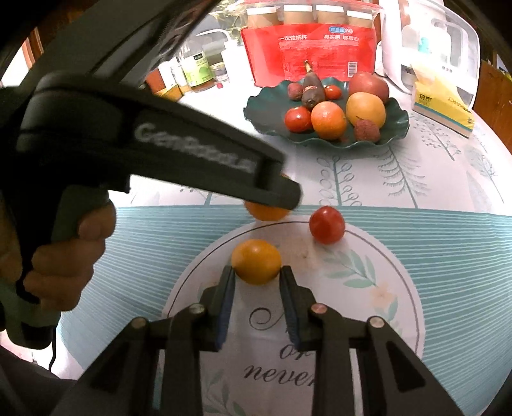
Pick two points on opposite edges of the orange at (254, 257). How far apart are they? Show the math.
Real size ≈ 3.0 cm
Edges: (244, 241), (269, 281)
Size in pixels = √((269 − 244)² + (281 − 241)²) = 47 px
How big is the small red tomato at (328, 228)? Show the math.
Real size ≈ 2.7 cm
Edges: (318, 208), (335, 242)
Size in pixels = √((335 − 318)² + (242 − 208)²) = 38 px
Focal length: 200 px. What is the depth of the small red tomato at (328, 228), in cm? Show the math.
Distance = focal length × real size ÷ size in pixels = 200 × 2.7 ÷ 38 = 14.2 cm
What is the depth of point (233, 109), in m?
0.317
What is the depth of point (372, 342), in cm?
5.5
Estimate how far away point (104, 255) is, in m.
0.189
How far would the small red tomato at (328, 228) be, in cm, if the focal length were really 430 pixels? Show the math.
Distance = focal length × real size ÷ size in pixels = 430 × 2.7 ÷ 38 = 30.6 cm
